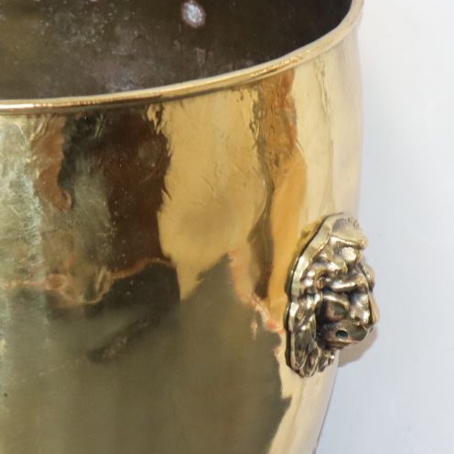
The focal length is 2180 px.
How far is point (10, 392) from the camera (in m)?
1.124
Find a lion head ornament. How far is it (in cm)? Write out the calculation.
Location: (329, 297)
Endpoints: (311, 374), (349, 216)
Apparent span = sqrt((349 - 311)^2 + (374 - 216)^2) = 163 px
True span: about 8.9 cm
Distance from the camera = focal length * true span / apparent span = 2180 * 8.9 / 163 = 119.0 cm
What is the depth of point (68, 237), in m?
1.098
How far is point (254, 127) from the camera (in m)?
1.127
